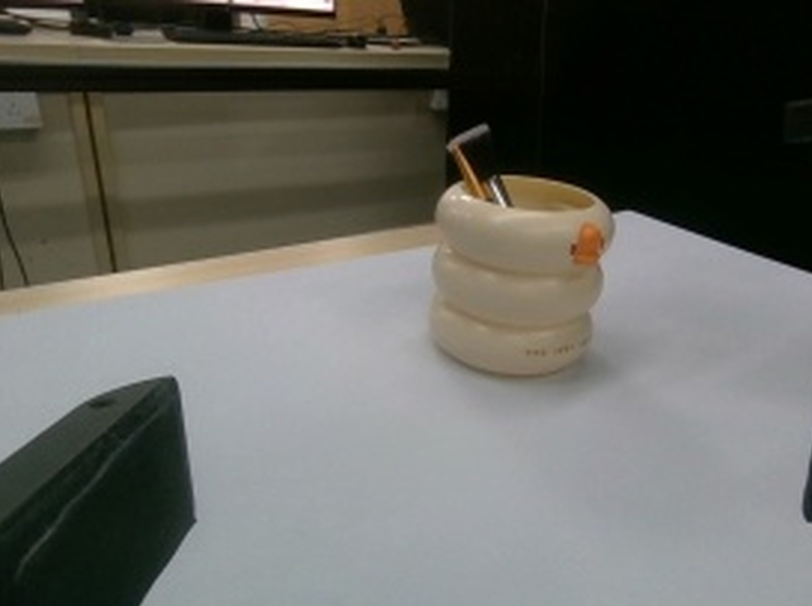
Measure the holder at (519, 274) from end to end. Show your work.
True span ≈ 9.6 cm
Edge pixels: (432, 270), (601, 281)
Apparent span = √((601 - 432)² + (281 - 270)²) = 169 px
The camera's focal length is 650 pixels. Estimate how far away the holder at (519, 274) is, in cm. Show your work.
Distance = focal length × true span / apparent span = 650 × 9.6 / 169 = 36.9 cm
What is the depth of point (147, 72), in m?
1.040
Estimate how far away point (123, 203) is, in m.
1.460
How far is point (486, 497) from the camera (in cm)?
28.3
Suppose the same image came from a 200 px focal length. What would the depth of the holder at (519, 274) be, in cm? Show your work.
Distance = focal length × true span / apparent span = 200 × 9.6 / 169 = 11.4 cm
